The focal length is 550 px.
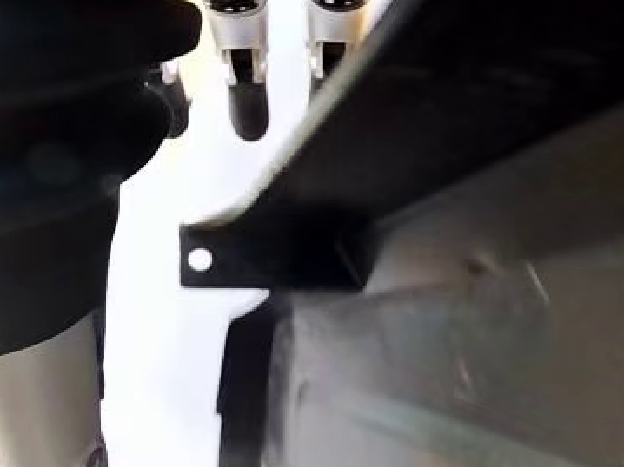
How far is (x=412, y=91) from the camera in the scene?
10.6cm

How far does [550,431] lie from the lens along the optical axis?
0.122 m

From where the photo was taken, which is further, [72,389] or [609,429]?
[609,429]

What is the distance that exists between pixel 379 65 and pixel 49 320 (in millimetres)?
68

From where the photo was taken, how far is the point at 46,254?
0.066 metres

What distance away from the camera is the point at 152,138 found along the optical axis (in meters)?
0.070

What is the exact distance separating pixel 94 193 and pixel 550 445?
0.358 ft

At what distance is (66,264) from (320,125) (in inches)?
2.55

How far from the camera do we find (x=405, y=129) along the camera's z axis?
120mm

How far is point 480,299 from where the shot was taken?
138 mm

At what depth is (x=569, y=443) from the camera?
0.388 ft

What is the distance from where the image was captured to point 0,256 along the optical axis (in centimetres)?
6.4

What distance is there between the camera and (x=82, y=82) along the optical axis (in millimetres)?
56

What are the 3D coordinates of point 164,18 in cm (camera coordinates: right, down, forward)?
(-1.7, -2.4, 6.1)

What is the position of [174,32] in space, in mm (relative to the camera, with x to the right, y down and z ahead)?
(-16, -23, 63)

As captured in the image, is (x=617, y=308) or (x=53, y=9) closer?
(x=53, y=9)

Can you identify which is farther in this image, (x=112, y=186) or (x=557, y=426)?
(x=557, y=426)

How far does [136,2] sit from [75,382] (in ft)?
0.179

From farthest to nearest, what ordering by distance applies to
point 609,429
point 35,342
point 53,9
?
1. point 609,429
2. point 35,342
3. point 53,9

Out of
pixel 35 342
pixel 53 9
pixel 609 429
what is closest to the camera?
pixel 53 9

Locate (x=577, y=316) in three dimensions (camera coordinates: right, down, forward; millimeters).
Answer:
(58, 18, 122)

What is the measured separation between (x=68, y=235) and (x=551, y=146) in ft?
0.325
